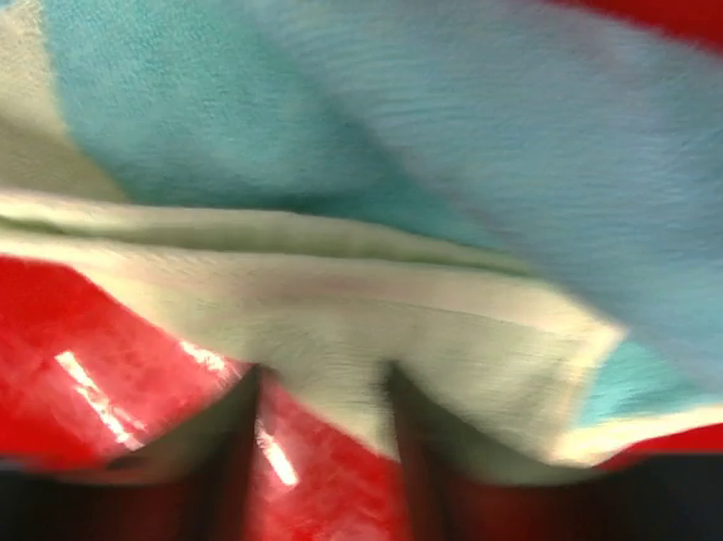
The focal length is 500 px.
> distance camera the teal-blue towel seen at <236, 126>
0.108 m, roughly.
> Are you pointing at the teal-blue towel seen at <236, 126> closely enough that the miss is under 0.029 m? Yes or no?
no
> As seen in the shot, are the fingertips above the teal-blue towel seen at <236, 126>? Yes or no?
No.
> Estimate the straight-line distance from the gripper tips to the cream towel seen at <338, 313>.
It's 0.025 m.
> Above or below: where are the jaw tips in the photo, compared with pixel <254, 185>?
The jaw tips appear below pixel <254, 185> in the photo.
